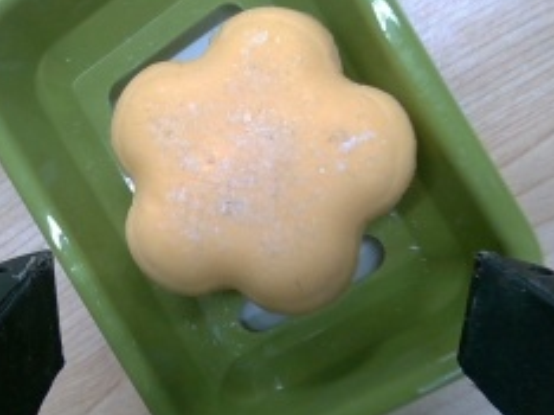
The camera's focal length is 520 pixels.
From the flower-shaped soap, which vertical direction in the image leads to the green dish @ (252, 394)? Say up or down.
down

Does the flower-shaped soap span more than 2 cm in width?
yes

